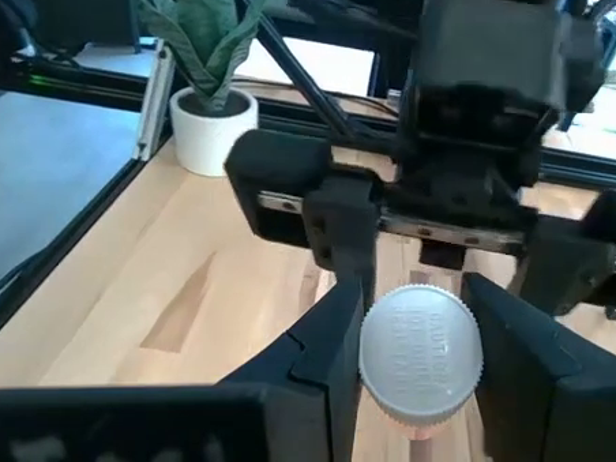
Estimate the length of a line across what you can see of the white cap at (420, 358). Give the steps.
True span ≈ 2.7 cm
Opposite edges: (420, 285), (420, 425)
Apparent span = 425 - 285 = 140 px
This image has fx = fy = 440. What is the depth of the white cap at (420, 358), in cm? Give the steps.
Depth = focal length × true span / apparent span = 440 × 2.7 / 140 = 8.5 cm
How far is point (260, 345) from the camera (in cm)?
35.9
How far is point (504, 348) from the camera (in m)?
0.075
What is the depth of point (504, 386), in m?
0.076
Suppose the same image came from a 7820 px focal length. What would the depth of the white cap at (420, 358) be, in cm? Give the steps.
Depth = focal length × true span / apparent span = 7820 × 2.7 / 140 = 150.8 cm
